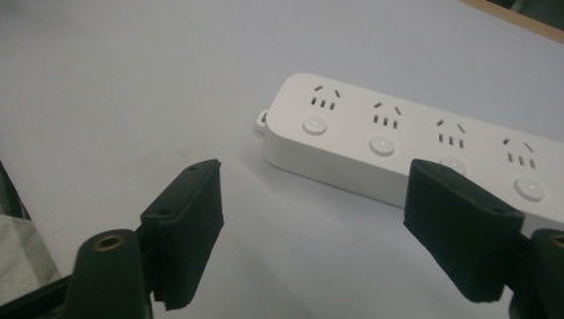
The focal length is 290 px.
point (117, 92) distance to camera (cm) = 22
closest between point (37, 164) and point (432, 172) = point (432, 172)
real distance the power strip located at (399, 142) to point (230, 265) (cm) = 12
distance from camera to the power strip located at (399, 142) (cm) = 17
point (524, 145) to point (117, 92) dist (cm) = 29
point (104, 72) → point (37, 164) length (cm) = 10
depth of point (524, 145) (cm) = 18
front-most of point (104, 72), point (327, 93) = point (327, 93)
